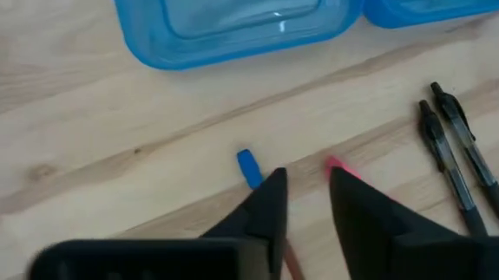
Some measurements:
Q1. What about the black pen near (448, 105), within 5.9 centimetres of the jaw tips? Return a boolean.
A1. False

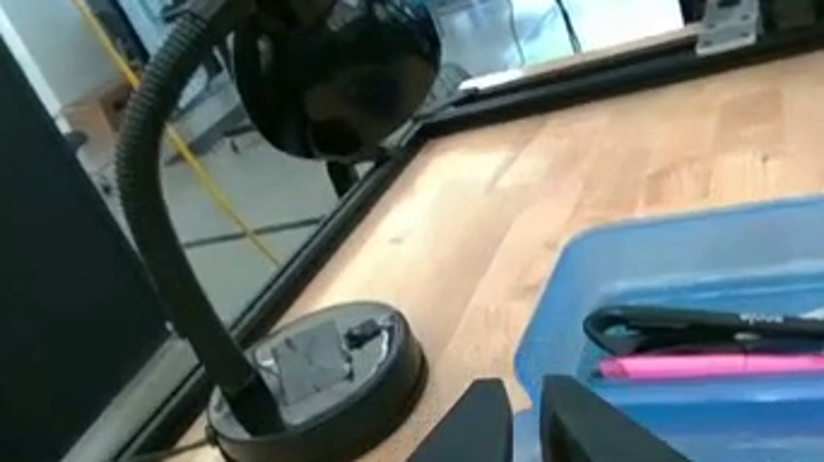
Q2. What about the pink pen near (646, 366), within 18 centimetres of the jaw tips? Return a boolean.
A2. False

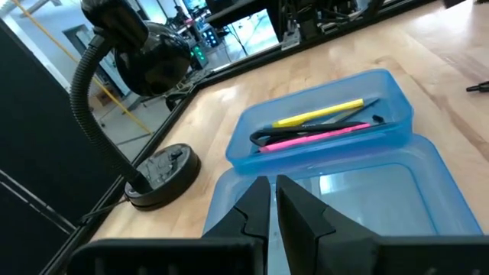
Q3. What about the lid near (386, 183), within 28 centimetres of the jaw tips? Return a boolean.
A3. True

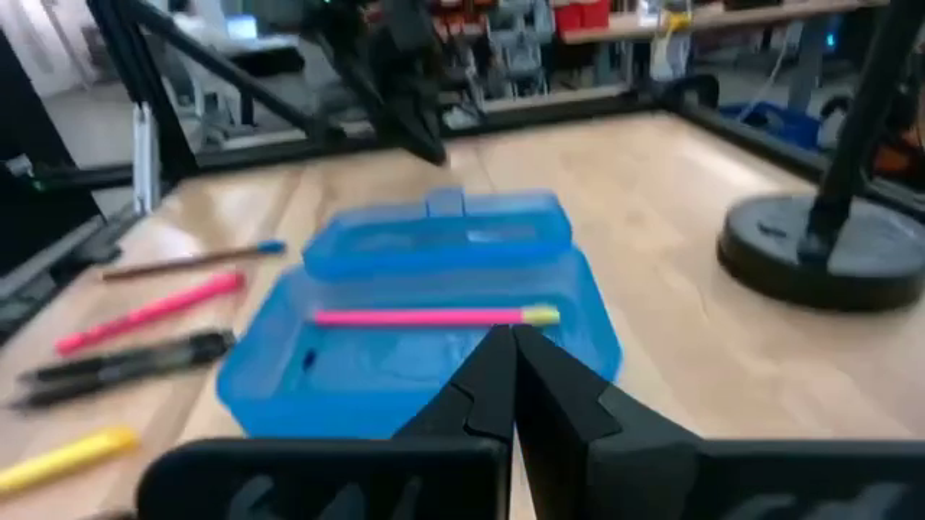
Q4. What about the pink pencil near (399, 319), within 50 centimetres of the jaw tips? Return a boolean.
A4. True

